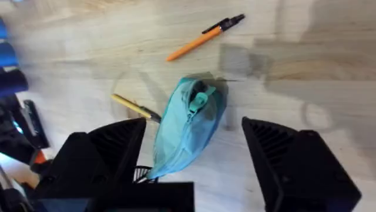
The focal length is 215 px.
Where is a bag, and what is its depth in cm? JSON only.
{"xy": [188, 136], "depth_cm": 30.6}
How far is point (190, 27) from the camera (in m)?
0.328
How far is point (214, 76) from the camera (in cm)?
34.0
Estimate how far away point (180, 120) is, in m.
0.311
